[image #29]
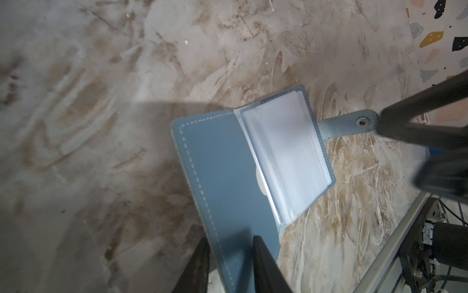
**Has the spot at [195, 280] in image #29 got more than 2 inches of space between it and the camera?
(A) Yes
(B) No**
A

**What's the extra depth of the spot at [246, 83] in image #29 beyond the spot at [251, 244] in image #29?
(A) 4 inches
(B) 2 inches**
B

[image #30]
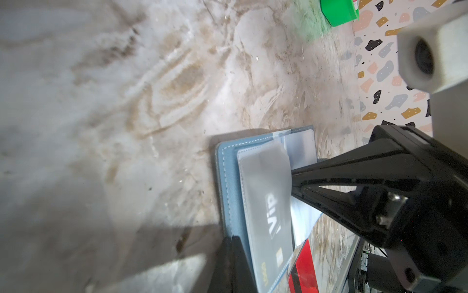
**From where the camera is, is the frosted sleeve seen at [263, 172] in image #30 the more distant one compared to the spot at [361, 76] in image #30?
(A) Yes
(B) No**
B

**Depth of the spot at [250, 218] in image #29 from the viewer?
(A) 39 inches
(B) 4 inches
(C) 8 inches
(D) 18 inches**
B

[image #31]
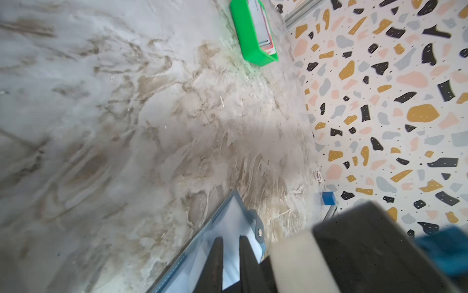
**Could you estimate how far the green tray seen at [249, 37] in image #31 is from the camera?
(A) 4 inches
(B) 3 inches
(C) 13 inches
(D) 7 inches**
C

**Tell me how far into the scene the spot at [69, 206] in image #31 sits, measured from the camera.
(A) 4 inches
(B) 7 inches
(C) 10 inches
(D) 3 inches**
A

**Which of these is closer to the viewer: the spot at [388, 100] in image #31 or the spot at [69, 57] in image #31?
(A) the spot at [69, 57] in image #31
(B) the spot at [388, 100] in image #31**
A

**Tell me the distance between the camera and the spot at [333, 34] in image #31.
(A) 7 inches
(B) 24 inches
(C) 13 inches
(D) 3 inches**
B

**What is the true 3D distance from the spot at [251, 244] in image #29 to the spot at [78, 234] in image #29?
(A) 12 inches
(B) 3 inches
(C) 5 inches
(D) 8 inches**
B

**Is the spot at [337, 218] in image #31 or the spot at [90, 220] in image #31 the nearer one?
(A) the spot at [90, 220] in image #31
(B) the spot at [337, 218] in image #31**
B

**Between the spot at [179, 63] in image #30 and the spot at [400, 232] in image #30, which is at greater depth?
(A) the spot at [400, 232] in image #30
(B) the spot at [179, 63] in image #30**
A

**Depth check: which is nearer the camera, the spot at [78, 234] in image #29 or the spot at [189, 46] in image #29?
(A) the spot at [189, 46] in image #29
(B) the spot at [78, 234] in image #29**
B

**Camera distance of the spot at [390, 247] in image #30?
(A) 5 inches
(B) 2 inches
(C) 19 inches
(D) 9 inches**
A

